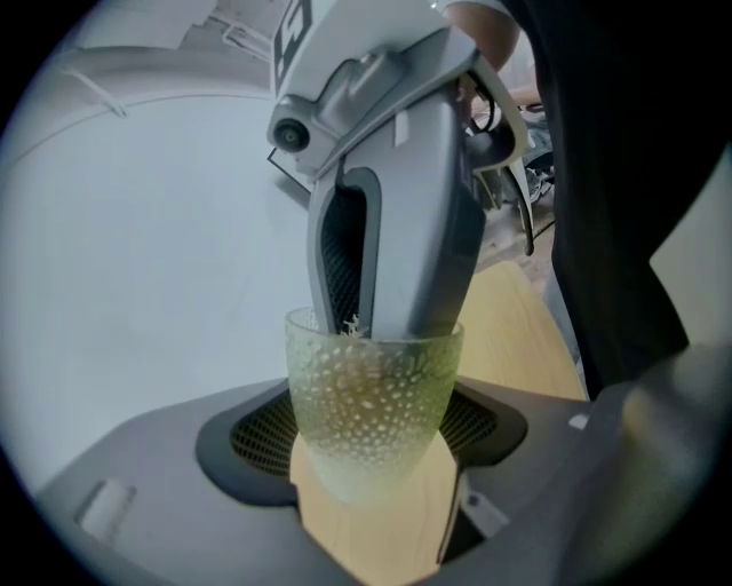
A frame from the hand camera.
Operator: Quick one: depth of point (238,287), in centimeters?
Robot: 46.0 centimeters
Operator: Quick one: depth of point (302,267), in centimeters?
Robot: 71.0 centimeters
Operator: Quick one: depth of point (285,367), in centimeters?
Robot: 47.3 centimeters
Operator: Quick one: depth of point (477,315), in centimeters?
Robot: 23.6 centimeters
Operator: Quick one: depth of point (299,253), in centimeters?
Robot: 72.7 centimeters
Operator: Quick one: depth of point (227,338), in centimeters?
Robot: 37.9 centimeters
